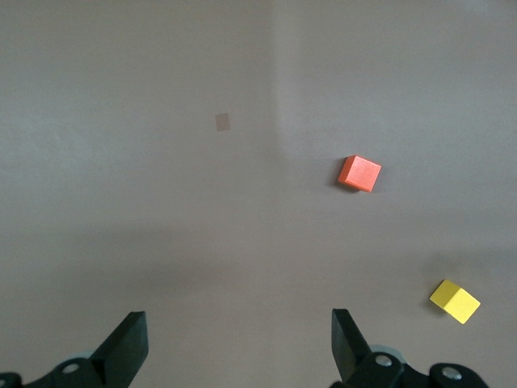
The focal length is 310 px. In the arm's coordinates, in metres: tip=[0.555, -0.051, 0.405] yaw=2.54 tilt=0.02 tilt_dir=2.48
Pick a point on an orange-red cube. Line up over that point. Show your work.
Orange-red cube: at (359, 171)
Spot straight below the gripper: (250, 211)
Gap right in the image ≈ 0.186 m
Gap up in the image ≈ 0.068 m
Image right, in the arm's axes = (cos(yaw), sin(yaw)) = (cos(2.54), sin(2.54)) = (-0.824, 0.566)
Image up, in the arm's axes = (-sin(yaw), cos(yaw)) = (-0.566, -0.824)
Move = gap right × image right + gap up × image up = 0.186 × (-0.824, 0.566) + 0.068 × (-0.566, -0.824) = (-0.192, 0.049) m
Goal = tip + move = (0.555, -0.051) + (-0.192, 0.049) = (0.363, -0.002) m
Length of the move = √((-0.192)² + 0.049²) = 0.198 m
Lined up to begin with (within 0.02 m)? 0.198 ≥ 0.02, so no
